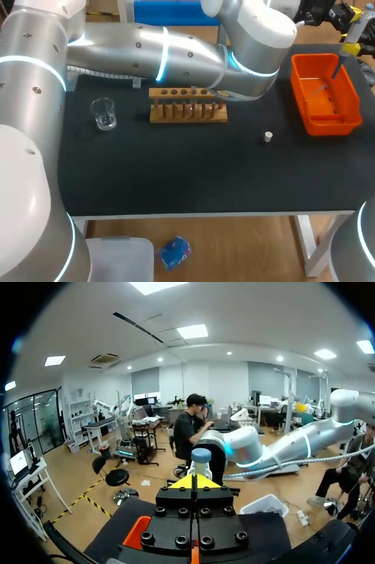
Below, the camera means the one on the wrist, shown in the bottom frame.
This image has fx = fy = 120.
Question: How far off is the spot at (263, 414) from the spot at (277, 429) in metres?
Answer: 0.93

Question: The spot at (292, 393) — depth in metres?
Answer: 1.32

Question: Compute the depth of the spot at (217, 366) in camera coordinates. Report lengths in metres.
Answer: 4.42

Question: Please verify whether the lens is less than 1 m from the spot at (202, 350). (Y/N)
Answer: N

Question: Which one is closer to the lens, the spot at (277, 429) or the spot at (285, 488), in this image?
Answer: spot at (285, 488)

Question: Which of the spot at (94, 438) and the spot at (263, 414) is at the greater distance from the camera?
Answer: spot at (263, 414)

